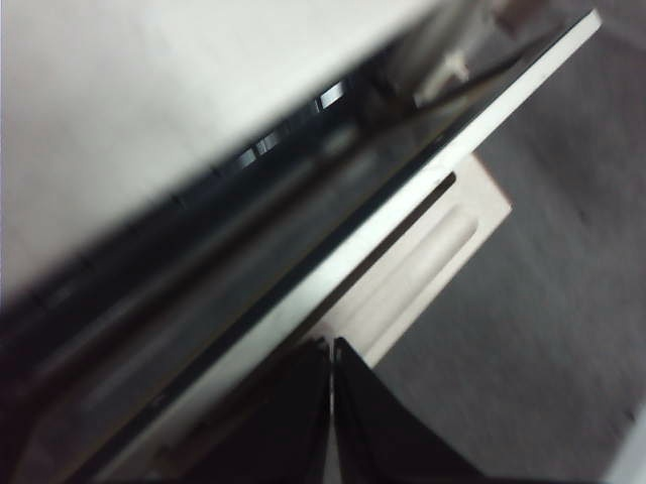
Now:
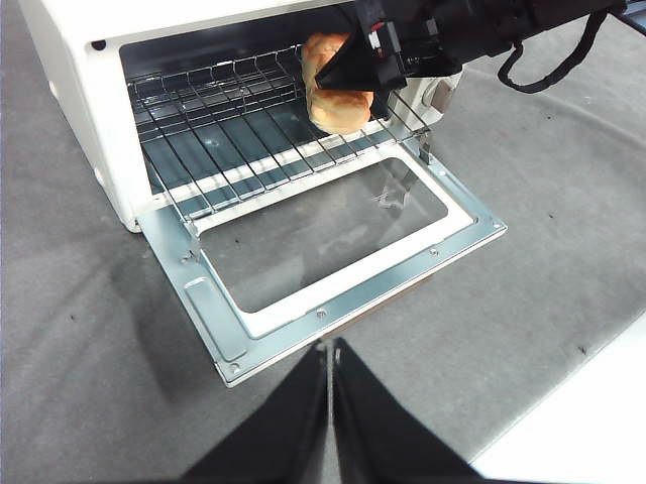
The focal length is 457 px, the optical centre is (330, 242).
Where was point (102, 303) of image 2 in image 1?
out of view
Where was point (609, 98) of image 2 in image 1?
out of view
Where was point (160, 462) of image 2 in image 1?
out of view
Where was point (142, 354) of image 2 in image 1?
out of view
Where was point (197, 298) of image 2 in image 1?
out of view
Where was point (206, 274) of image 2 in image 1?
out of view
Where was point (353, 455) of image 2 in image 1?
on the gripper
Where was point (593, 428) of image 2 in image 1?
out of view
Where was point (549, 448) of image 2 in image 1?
out of view
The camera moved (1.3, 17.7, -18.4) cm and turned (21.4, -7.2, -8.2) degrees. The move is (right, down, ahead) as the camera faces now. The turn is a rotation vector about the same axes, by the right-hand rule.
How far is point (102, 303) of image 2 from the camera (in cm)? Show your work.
Same point in image 1: out of view, so can't triangulate
Depth ≈ 37.2 cm
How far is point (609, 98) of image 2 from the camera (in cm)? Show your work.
Same point in image 1: out of view, so can't triangulate
Depth ≈ 67.7 cm
